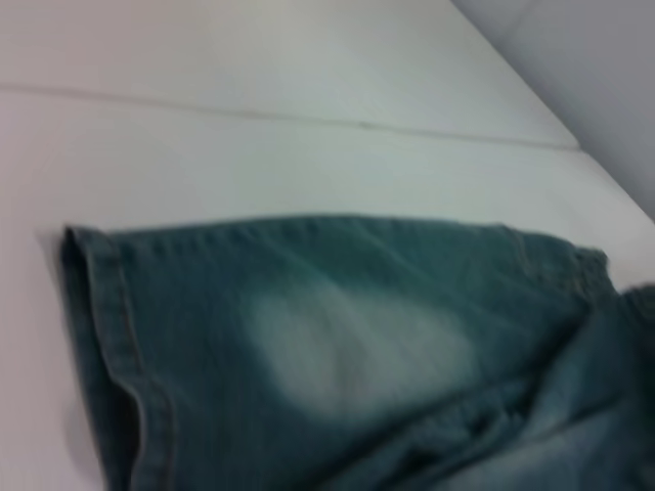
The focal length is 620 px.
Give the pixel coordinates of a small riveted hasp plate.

Not in the image.

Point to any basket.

No basket visible.

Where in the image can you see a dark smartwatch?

Dark smartwatch not visible.

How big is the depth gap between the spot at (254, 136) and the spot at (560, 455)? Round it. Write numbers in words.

Ten centimetres.

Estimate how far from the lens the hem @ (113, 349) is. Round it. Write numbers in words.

Thirty centimetres.

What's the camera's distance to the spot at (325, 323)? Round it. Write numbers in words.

Thirty-eight centimetres.

